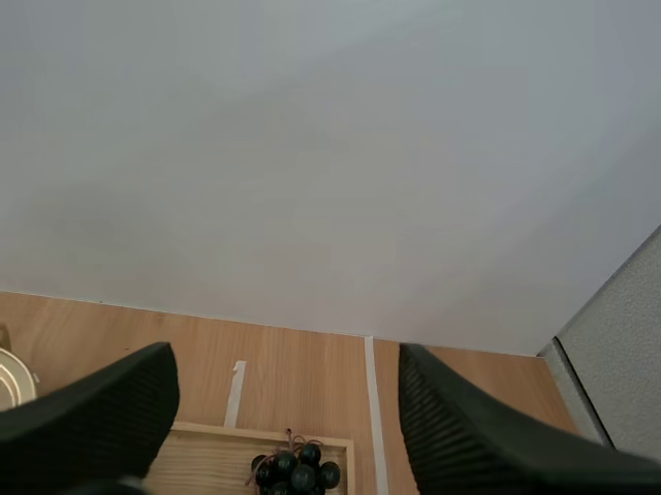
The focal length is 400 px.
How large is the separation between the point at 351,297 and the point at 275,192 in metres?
0.177

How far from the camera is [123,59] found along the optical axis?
30.3 cm

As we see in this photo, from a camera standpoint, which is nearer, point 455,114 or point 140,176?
point 455,114

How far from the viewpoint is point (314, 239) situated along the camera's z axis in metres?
0.432

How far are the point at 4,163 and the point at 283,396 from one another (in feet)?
1.194

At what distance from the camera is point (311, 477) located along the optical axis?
0.342 m

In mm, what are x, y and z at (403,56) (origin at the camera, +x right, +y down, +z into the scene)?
(53, -149, 302)

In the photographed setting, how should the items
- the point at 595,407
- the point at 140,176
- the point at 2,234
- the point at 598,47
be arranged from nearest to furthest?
the point at 598,47 < the point at 140,176 < the point at 2,234 < the point at 595,407

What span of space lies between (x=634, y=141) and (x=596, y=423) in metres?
0.340

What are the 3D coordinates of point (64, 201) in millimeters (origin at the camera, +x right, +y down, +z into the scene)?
(-267, -50, 395)

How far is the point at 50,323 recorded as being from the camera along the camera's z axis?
1.545 ft

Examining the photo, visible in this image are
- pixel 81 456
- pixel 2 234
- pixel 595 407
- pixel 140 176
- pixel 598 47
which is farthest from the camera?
pixel 595 407

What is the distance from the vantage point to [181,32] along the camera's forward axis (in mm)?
290

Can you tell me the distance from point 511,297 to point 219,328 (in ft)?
1.221

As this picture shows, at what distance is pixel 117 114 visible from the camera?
1.093ft

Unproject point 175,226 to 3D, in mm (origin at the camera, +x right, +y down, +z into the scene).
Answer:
(-165, -26, 417)

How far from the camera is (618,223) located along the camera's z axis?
41.6 cm

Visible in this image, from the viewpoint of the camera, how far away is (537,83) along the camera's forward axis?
0.316 meters

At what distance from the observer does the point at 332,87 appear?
1.045ft

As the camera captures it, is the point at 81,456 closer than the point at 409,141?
Yes

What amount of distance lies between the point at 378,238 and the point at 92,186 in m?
0.289

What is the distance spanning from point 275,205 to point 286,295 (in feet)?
0.451

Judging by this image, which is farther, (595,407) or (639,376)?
(595,407)
